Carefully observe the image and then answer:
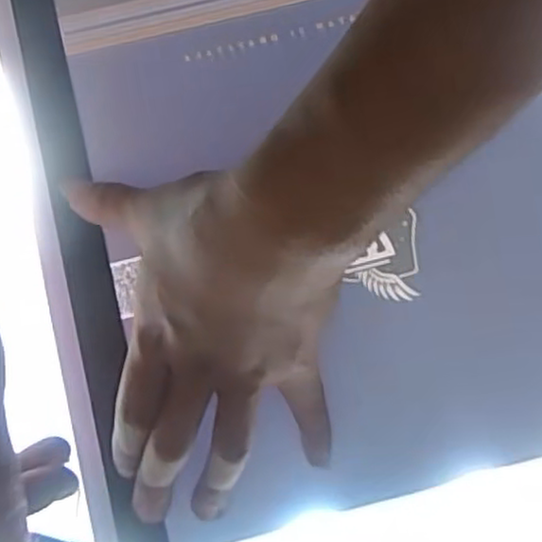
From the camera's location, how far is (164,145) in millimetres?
348

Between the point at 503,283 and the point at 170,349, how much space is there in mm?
174

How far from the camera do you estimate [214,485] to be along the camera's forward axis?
32.6 centimetres

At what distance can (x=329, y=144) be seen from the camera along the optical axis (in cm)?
23.6

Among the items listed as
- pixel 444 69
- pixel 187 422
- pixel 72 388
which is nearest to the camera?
pixel 444 69

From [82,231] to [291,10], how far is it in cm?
16.4

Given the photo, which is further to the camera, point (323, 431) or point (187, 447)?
point (323, 431)

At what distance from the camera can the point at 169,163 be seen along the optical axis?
1.139 ft

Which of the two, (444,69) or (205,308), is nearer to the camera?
(444,69)

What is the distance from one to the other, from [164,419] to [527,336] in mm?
183

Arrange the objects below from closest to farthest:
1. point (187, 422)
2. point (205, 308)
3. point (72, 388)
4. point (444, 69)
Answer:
point (444, 69), point (205, 308), point (187, 422), point (72, 388)

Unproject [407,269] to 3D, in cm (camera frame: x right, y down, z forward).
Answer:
(6.9, -0.2, 35.8)

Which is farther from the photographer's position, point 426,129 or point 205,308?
point 205,308

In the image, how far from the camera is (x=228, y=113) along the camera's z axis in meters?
0.351

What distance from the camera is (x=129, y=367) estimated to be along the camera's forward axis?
307 millimetres

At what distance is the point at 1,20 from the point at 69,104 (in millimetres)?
61

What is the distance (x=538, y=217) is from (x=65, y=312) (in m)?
0.246

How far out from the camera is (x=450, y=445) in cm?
35.7

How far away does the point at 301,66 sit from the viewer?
35.4 cm

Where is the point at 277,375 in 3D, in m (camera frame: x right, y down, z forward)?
(0.002, 0.044, 0.308)

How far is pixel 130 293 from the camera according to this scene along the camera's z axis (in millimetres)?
345

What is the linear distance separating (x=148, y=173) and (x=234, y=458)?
143mm

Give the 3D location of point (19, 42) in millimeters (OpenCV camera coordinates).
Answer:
(-136, -123, 343)
